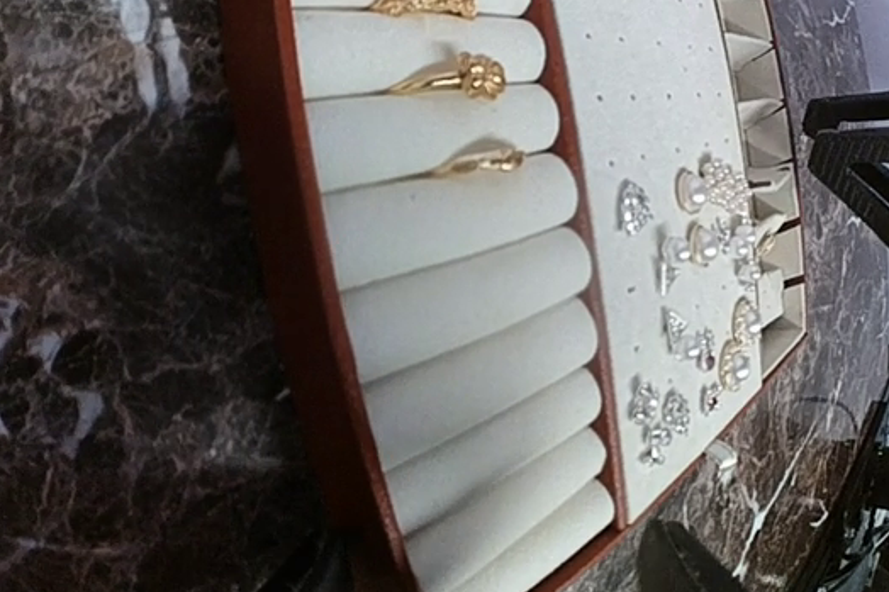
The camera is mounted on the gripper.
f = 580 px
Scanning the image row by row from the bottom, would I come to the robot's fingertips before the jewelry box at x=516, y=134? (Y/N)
Y
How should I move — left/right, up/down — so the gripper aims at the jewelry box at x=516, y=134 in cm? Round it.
right 0 centimetres; up 6 centimetres
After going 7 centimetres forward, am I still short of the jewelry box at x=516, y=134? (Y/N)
N
